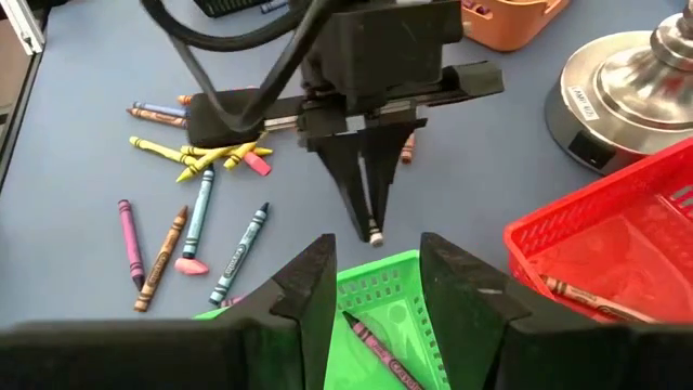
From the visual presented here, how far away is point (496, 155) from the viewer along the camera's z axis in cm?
28.9

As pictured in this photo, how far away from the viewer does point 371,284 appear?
0.222 m

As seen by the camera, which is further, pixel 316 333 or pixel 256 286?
pixel 256 286

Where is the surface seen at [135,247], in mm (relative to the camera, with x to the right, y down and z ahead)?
(-178, 45, 297)

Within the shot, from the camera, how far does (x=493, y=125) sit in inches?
11.95

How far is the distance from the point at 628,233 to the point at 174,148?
1.274ft

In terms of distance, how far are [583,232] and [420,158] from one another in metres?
0.130

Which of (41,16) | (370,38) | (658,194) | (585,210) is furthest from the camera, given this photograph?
(41,16)

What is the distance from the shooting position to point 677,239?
9.30 inches

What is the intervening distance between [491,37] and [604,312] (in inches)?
9.79

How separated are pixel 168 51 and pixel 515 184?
41.3 cm

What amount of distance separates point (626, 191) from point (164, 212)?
1.169 feet

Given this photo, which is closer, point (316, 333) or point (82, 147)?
point (316, 333)

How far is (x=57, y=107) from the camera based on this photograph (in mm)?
408

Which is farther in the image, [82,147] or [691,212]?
[82,147]

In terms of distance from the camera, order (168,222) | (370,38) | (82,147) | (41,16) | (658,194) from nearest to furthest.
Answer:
(370,38) < (658,194) < (168,222) < (82,147) < (41,16)

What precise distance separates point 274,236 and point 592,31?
353 millimetres

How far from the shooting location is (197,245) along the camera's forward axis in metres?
0.292

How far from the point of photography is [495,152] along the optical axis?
291 millimetres

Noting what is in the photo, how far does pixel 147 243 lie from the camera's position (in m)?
0.303

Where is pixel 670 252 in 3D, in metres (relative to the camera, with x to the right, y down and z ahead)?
(0.218, 0.039, 0.233)

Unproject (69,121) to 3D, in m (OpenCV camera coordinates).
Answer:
(-0.311, -0.081, 0.394)

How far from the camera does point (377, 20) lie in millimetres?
137
